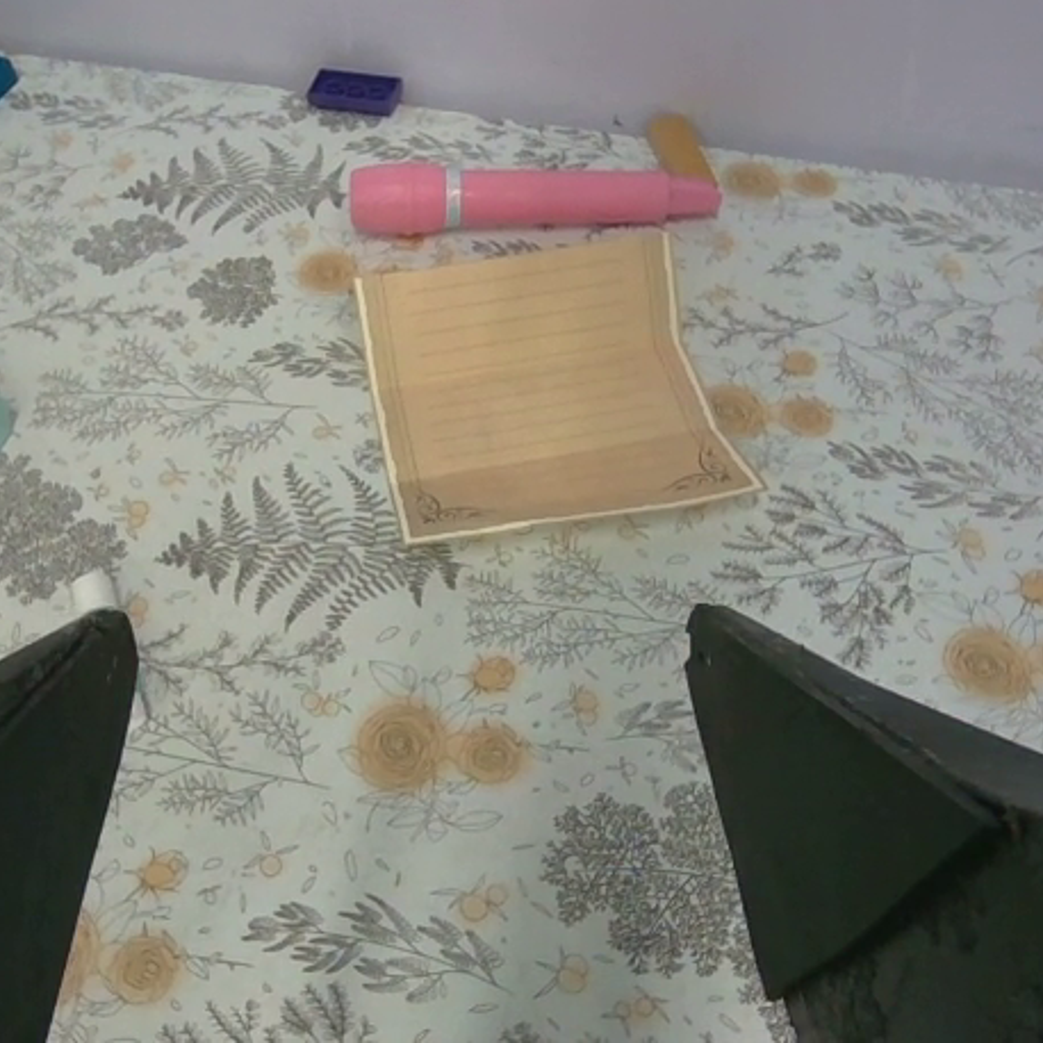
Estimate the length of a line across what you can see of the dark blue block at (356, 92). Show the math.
True size ≈ 6.6 cm
Endpoints: (311, 86), (399, 98)
Size in pixels = √((399 − 311)² + (98 − 86)²) = 89 px
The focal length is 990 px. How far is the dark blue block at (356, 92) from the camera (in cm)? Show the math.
Distance = focal length × true size ÷ size in pixels = 990 × 6.6 ÷ 89 = 73.4 cm
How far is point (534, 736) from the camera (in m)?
0.455
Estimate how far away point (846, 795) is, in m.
0.095
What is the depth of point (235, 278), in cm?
62.9
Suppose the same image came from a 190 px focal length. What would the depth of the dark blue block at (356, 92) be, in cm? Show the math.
Distance = focal length × true size ÷ size in pixels = 190 × 6.6 ÷ 89 = 14.1 cm
